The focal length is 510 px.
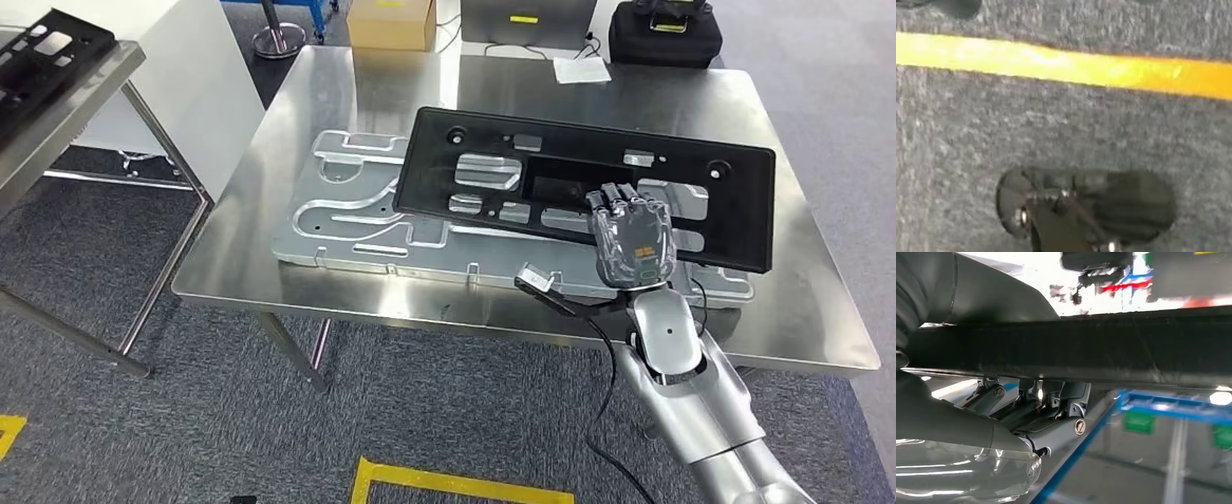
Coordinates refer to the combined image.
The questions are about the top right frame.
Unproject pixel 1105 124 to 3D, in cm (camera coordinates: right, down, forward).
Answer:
(3.1, -0.1, 38.3)

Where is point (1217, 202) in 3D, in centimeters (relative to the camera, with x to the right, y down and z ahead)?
(10.8, 5.4, 36.9)

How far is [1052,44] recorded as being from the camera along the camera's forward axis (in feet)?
1.264

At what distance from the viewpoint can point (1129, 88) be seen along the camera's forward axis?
1.230 ft

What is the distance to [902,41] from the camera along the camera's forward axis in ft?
1.362

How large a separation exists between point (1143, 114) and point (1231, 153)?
0.216 feet

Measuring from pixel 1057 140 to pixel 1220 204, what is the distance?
4.96 inches

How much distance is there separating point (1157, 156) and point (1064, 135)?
7.1cm

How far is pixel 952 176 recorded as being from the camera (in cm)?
41.9

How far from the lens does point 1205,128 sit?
36.5cm

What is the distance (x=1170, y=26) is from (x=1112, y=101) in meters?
0.067

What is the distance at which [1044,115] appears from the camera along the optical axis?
0.394 m

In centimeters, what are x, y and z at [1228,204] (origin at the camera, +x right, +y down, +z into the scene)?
(11.5, 5.5, 36.7)

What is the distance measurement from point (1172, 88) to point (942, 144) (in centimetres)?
18.8

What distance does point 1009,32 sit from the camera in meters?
0.392

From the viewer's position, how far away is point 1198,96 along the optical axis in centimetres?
36.3

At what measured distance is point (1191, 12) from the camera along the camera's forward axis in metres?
0.358

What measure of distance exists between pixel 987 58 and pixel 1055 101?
63 mm
